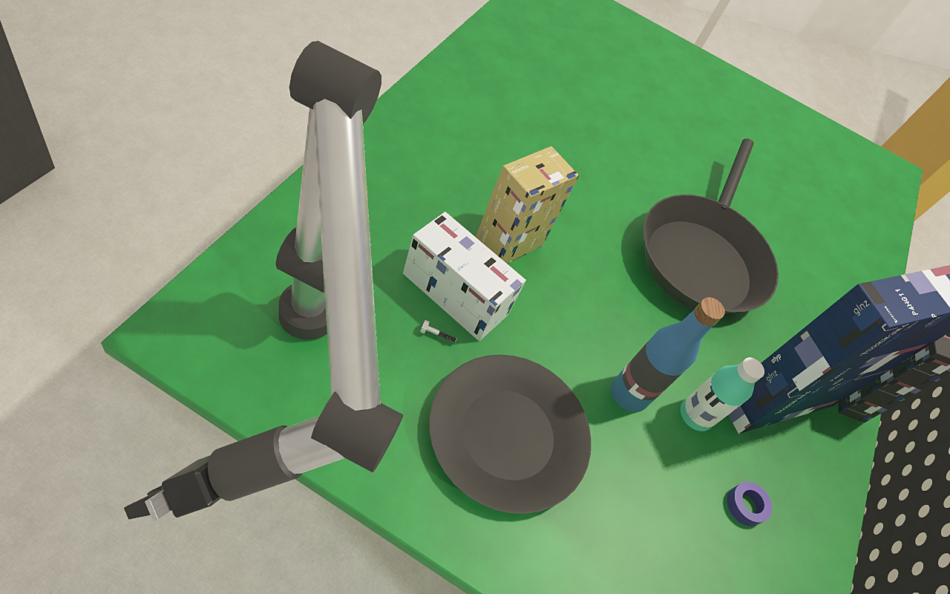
Operator: Let me know the depth of pixel (506, 129).
Robot: From the lens, pixel (506, 129) is about 1.239 meters away.
Operator: Let me know the depth of the box at (849, 347).
Robot: From the lens, the box at (849, 347) is about 0.801 meters away.
Operator: Let me know the depth of pixel (896, 298).
Robot: From the lens, pixel (896, 298) is about 0.780 meters away.
